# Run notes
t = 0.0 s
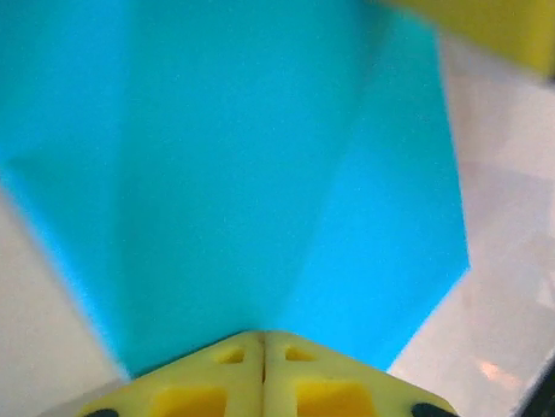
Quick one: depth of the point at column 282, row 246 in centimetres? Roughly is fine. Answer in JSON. {"result_cm": 10}
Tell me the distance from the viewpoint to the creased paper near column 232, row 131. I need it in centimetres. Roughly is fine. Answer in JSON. {"result_cm": 8}
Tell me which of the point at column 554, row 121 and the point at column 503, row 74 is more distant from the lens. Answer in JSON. {"result": "point at column 554, row 121"}
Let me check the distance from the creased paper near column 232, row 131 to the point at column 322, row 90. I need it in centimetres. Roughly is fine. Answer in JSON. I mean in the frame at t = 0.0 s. {"result_cm": 2}
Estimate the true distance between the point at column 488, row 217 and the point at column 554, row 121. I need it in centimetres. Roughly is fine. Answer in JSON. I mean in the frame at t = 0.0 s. {"result_cm": 6}
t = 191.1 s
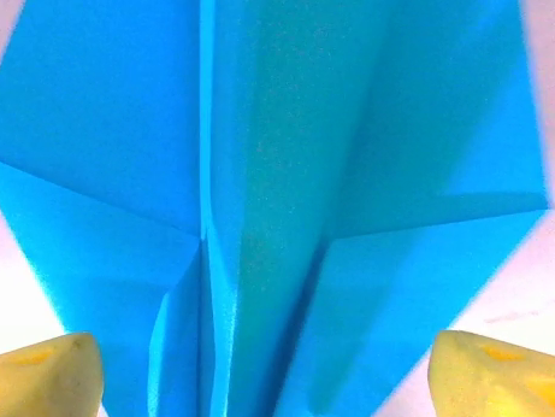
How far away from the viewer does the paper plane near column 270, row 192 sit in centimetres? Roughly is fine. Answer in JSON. {"result_cm": 11}
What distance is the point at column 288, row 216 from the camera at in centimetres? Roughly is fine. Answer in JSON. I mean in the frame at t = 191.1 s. {"result_cm": 11}
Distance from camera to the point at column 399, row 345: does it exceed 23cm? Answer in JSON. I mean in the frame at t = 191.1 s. {"result": false}
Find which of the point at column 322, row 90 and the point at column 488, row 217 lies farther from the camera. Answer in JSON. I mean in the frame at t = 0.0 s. {"result": "point at column 488, row 217"}
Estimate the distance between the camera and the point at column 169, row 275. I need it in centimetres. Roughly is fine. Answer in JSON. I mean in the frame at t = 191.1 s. {"result_cm": 12}
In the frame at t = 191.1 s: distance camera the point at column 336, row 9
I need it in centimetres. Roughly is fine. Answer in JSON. {"result_cm": 11}
